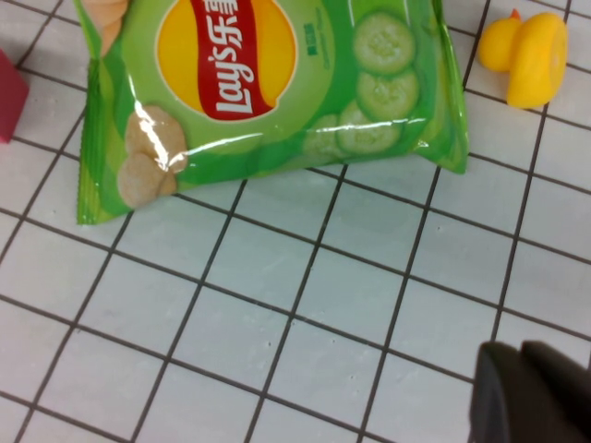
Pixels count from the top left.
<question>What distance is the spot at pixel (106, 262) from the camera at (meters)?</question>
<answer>0.280</answer>
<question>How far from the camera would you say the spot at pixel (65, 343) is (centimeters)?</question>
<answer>26.6</answer>
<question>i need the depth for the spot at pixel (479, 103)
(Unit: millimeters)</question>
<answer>324</answer>
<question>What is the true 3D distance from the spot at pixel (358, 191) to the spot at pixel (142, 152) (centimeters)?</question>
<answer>11.3</answer>
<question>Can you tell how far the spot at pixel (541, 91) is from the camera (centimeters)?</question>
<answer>30.5</answer>
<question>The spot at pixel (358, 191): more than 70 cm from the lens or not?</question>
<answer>no</answer>
